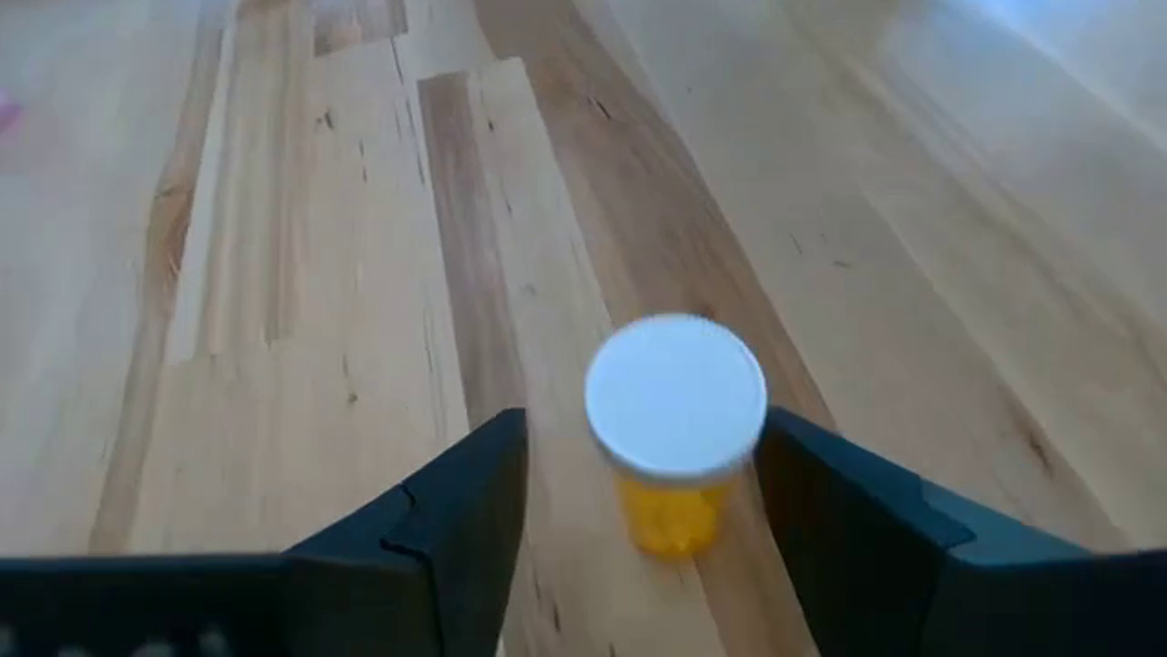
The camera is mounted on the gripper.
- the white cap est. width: 2.5 centimeters.
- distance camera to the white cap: 8.4 centimeters.
